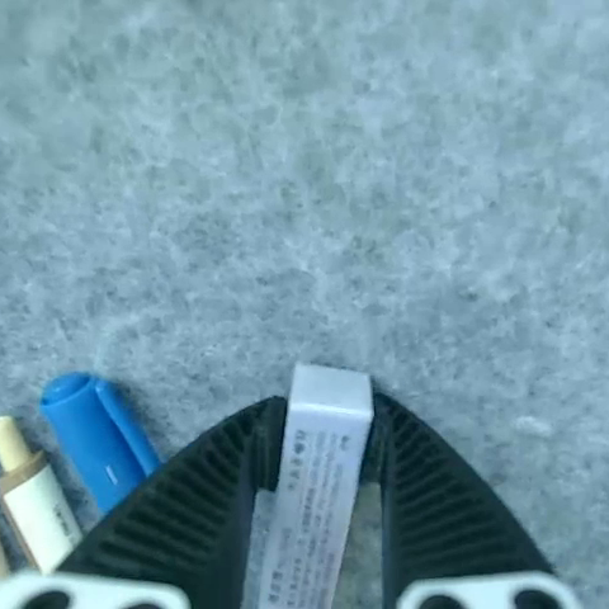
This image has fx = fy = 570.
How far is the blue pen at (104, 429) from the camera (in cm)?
10.8
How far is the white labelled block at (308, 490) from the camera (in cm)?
10.8
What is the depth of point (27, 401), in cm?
12.3
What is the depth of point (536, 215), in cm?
10.3
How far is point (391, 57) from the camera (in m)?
0.10
